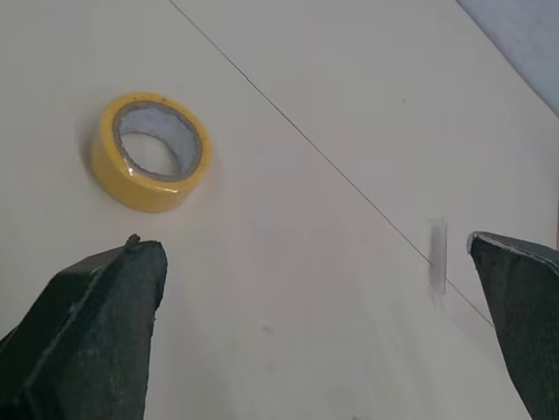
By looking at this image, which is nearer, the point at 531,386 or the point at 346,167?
the point at 531,386

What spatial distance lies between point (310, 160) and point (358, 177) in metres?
0.035

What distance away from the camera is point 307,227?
0.713ft

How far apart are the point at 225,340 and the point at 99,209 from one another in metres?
0.067

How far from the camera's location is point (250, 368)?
6.54 inches

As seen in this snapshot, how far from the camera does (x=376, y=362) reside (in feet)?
0.660

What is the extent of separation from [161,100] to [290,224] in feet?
0.265

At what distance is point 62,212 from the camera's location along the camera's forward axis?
0.503 feet

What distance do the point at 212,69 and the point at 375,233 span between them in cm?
12.3

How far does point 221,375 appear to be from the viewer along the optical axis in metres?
0.157

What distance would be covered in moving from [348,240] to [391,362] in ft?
0.205

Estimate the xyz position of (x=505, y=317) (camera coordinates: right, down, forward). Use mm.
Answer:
(45, 22, 87)

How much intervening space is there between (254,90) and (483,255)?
171 mm

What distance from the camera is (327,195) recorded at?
237mm

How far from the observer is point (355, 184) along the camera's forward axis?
0.831 ft

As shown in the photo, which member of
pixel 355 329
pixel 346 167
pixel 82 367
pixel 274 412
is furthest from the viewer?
pixel 346 167

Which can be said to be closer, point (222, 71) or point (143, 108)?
point (143, 108)

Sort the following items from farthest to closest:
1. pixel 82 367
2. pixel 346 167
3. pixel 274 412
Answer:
pixel 346 167, pixel 274 412, pixel 82 367

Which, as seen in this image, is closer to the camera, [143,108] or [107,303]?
[107,303]

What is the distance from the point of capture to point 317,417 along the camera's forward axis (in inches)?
6.85

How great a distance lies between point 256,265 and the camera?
7.47 inches

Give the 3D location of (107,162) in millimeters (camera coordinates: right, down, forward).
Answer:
(-61, -17, 158)

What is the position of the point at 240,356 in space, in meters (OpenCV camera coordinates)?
(-0.014, 0.055, 0.166)
